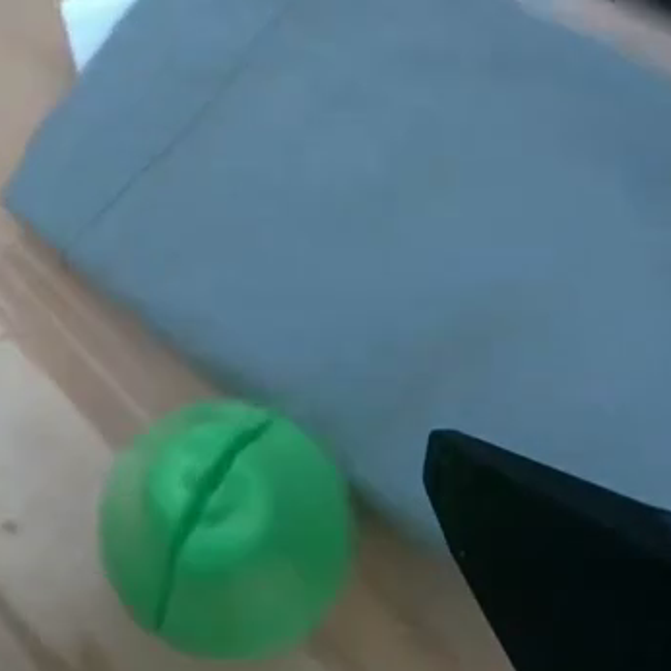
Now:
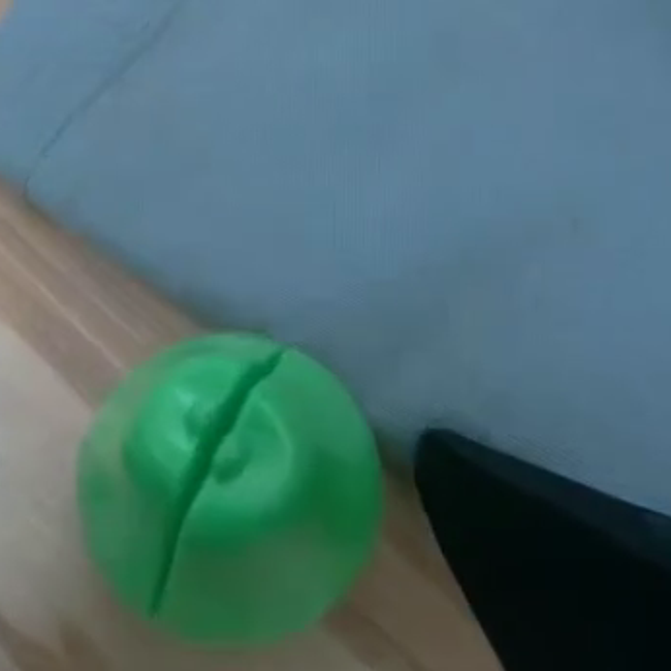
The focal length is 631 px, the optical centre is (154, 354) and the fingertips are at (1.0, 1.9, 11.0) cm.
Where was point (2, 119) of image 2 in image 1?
[52, 196]
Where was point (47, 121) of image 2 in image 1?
[91, 200]
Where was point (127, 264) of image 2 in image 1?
[153, 328]
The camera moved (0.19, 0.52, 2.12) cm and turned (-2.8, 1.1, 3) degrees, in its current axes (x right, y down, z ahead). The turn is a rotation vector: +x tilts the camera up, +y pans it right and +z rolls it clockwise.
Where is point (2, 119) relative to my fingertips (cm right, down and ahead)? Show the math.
Match in image 1: (52, 196)
Lens distortion: small
With the camera's turn undone = (52, 196) rotated by (2.8, -1.1, -3) degrees = (29, 168)
Disparity in y = 168 - 119 = 49 px
Pixels from centre = 168 - 354 = -186 px
Depth = (focal length * move down - pixels from centre * move ahead) / disparity = (631 * 0.52 - (-186) * 2.12) / 49 = (328.12 - (-394.32)) / 49 = 722.44 / 49 = 14.7 cm
Right of the camera = (x - centre x) * depth / focal length = (2 - 154) * 14.7 / 631 = -3.5 cm
Down from the camera = (y - centre y) * depth / focal length = (119 - 354) * 14.7 / 631 = -5.5 cm
From the fingertips = (right, down, depth) - fingertips = (-3.5, -5.5, 14.7) - (1.0, 1.9, 11.0) = (-4.5, -7.4, 3.7) cm
Between the fingers? no
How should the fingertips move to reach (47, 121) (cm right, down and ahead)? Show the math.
Match in image 1: (91, 200)
Lens distortion: small
With the camera's turn undone = (91, 200) rotated by (2.8, -1.1, -3) degrees = (69, 170)
Disparity in y = 170 - 121 = 49 px
Pixels from centre = 170 - 354 = -184 px
Depth = (focal length * move down - pixels from centre * move ahead) / disparity = (631 * 0.52 - (-184) * 2.12) / 49 = (328.12 - (-390.08)) / 49 = 718.2 / 49 = 14.7 cm
Right of the camera = (x - centre x) * depth / focal length = (47 - 154) * 14.7 / 631 = -2.5 cm
Down from the camera = (y - centre y) * depth / focal length = (121 - 354) * 14.7 / 631 = -5.4 cm
From the fingertips = (right, down, depth) - fingertips = (-2.5, -5.4, 14.7) - (1.0, 1.9, 11.0) = (-3.5, -7.3, 3.7) cm
Between the fingers? no
